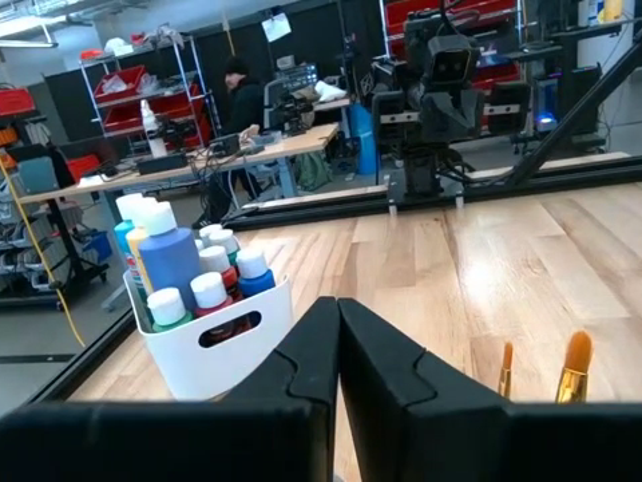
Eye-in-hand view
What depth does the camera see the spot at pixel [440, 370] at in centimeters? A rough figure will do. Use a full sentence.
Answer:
Judging by eye, the spot at pixel [440, 370] is 7 centimetres from the camera.
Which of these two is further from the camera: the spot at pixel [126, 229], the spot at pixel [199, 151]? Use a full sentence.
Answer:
Of the spot at pixel [126, 229] and the spot at pixel [199, 151], the one with the larger depth is the spot at pixel [199, 151].
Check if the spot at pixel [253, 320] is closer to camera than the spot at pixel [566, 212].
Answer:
Yes
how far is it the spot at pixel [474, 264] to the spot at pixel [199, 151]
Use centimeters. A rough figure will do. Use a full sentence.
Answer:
Between the spot at pixel [474, 264] and the spot at pixel [199, 151], the distance is 207 centimetres.
